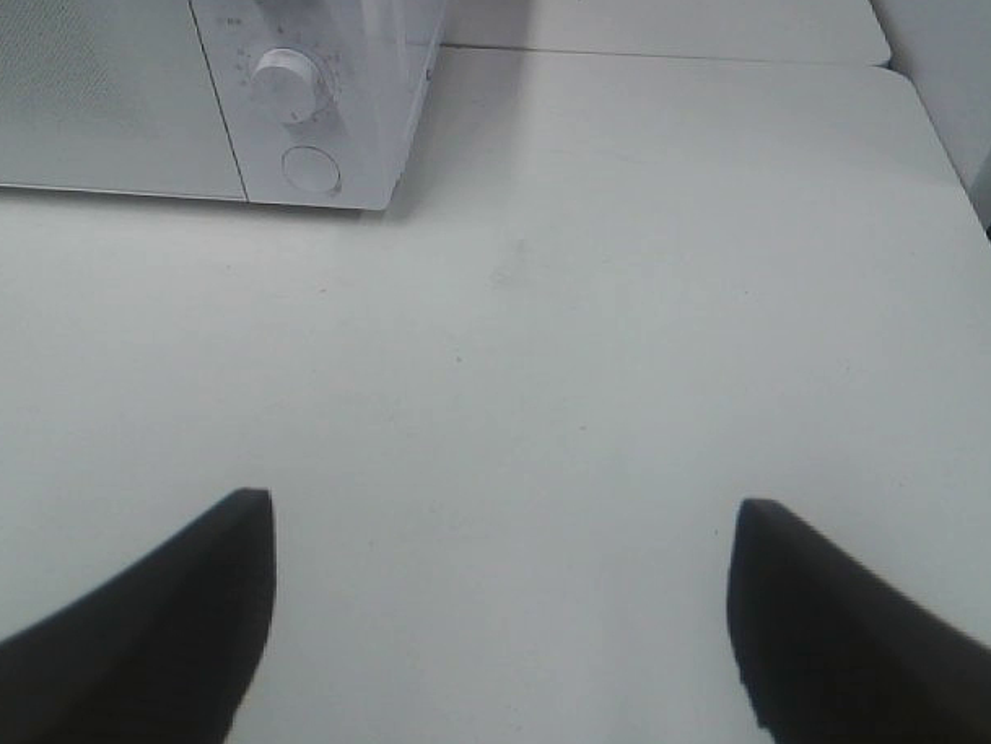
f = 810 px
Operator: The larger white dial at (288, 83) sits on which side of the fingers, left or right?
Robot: Left
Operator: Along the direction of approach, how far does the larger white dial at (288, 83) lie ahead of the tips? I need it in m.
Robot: 0.367 m
